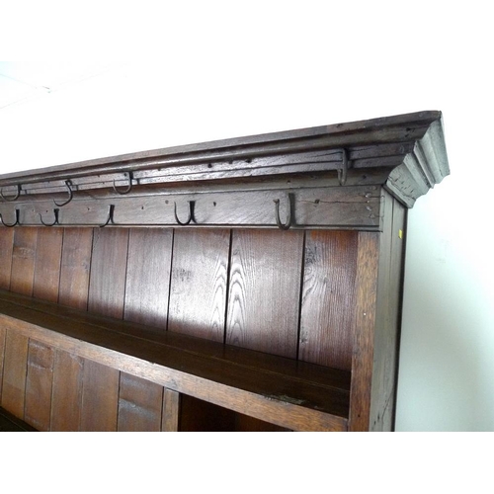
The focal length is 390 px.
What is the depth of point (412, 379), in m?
0.796
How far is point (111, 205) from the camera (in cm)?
92.7
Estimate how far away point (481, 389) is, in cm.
73.5
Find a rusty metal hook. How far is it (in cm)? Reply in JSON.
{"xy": [288, 217], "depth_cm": 64.6}
